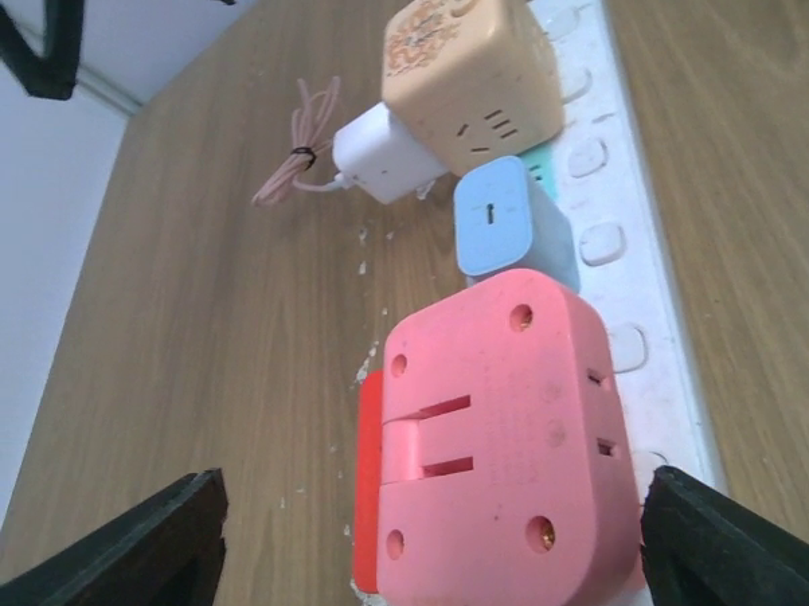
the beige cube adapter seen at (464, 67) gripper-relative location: right: 1 centimetre, up: 7 centimetres and forward: 14 centimetres
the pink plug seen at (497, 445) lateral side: right
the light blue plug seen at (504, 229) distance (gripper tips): 10 centimetres
